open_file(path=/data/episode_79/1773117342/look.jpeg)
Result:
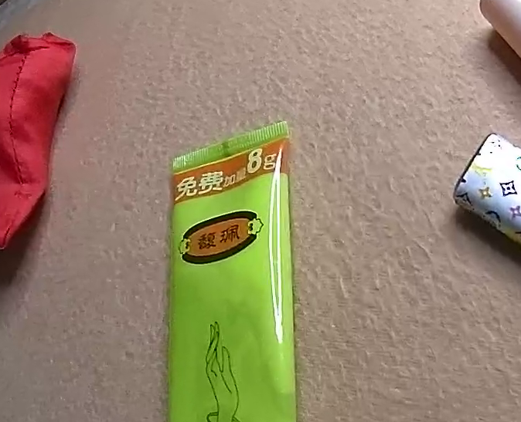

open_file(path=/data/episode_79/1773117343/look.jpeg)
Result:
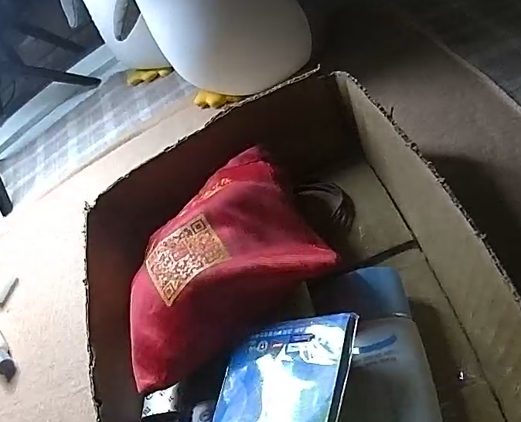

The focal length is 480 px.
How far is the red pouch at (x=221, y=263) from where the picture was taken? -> 19.9 cm
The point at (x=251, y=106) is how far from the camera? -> 27.1 cm
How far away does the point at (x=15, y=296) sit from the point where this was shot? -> 38.0 cm
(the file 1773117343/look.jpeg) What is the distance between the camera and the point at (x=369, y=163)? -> 28.3 cm
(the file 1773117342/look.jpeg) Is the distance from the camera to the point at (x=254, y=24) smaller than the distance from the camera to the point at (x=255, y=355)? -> No
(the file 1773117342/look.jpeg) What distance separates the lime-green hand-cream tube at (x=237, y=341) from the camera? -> 12.7 cm
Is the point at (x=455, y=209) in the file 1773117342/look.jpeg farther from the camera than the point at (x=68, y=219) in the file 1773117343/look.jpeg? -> No
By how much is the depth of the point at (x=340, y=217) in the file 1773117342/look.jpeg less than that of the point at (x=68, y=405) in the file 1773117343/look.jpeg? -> 14.0 cm
